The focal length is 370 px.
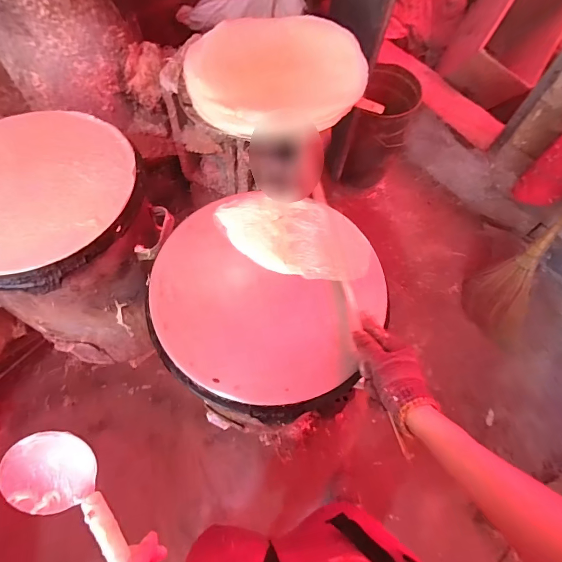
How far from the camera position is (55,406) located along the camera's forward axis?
1201mm

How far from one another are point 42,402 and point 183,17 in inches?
54.46

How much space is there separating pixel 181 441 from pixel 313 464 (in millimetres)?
428

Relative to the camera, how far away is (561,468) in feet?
4.117

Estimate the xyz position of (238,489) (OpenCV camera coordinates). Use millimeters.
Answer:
(-131, 644, 1166)

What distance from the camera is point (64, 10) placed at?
2.716 feet

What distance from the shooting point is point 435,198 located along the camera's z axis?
5.630ft

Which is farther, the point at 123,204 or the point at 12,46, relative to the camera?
the point at 12,46

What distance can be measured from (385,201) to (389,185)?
0.235ft

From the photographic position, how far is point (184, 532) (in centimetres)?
111.2

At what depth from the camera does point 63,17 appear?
83.7 cm

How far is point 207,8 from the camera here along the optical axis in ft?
4.171

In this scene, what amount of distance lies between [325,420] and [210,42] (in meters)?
1.116

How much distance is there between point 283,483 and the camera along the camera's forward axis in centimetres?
117.7

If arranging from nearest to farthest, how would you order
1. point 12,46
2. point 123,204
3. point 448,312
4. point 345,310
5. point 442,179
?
point 345,310 → point 123,204 → point 12,46 → point 448,312 → point 442,179

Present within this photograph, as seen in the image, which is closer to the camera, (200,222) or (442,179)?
(200,222)

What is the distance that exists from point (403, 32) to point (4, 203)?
6.543ft

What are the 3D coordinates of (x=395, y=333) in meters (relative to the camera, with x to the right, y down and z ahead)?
(0.377, 0.173, 1.242)

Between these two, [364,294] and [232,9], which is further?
[232,9]

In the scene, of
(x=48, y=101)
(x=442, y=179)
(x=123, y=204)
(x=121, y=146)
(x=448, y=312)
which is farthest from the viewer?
(x=442, y=179)

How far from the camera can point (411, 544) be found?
113.9 cm

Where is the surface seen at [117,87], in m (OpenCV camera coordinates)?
(-0.441, -0.521, 0.993)

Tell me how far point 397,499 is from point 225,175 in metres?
1.121
